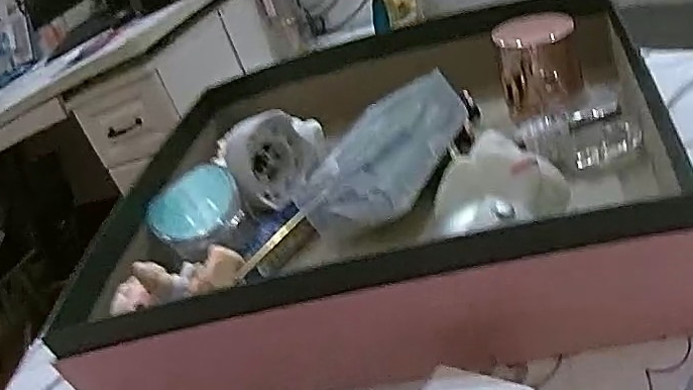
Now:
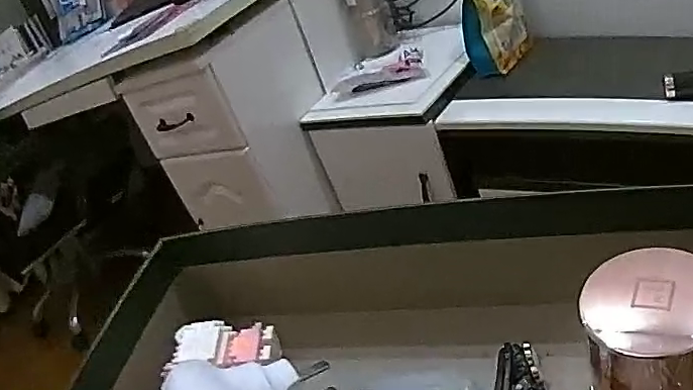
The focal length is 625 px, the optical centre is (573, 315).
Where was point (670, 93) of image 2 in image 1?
hidden
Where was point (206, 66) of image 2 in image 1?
[153, 71]
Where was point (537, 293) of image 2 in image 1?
[465, 77]
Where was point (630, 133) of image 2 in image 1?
hidden
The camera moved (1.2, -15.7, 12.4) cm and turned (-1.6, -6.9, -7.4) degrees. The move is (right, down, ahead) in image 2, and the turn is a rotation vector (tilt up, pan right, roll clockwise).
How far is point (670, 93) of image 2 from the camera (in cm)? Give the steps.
Same point in image 1: hidden, so can't triangulate
Depth ≈ 96.7 cm
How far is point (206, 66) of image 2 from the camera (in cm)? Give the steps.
Same point in image 1: (153, 71)
Lens distortion: too large to triangulate
Depth ≈ 86.7 cm
